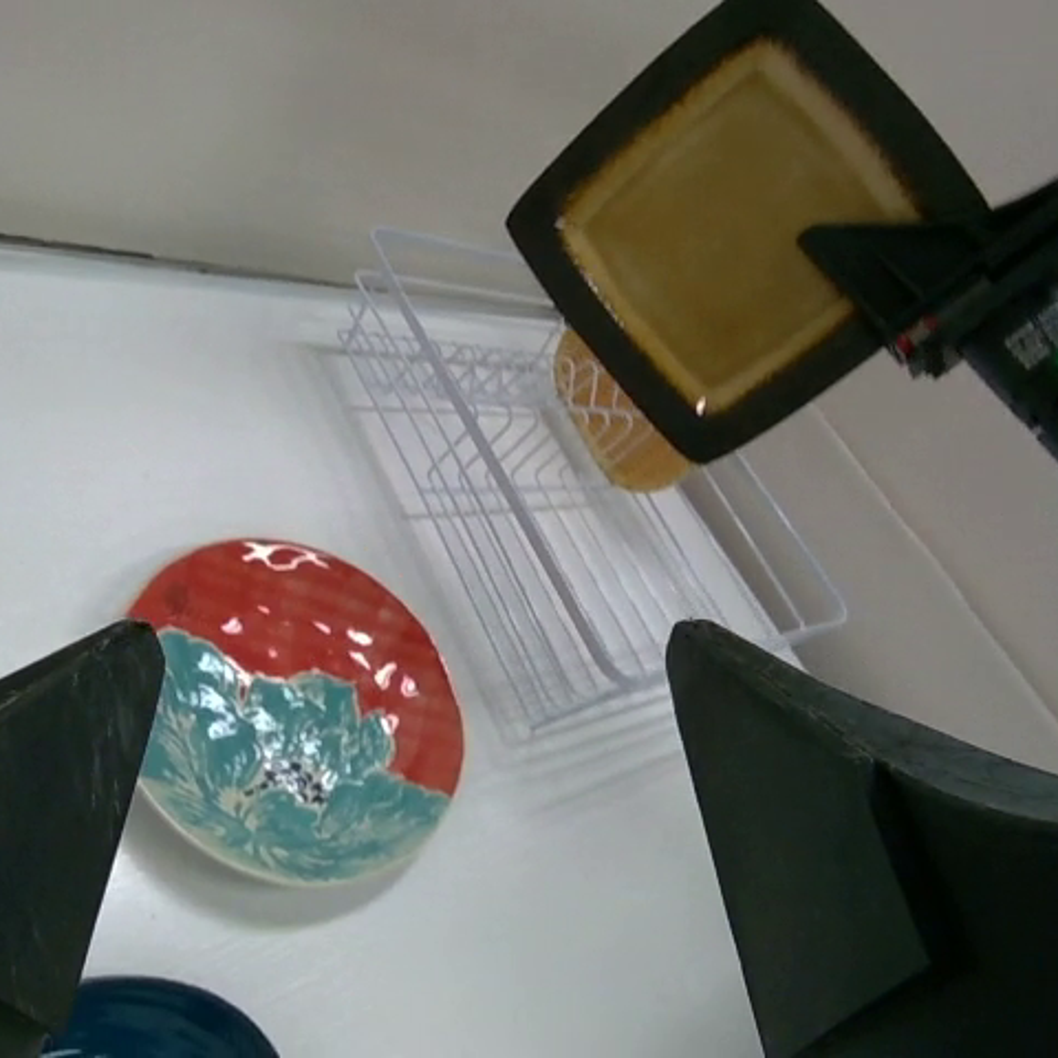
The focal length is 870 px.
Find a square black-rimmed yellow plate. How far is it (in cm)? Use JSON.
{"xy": [763, 131], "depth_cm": 46.6}
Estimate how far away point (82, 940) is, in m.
0.120
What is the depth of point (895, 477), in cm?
79.7
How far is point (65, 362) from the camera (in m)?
0.569
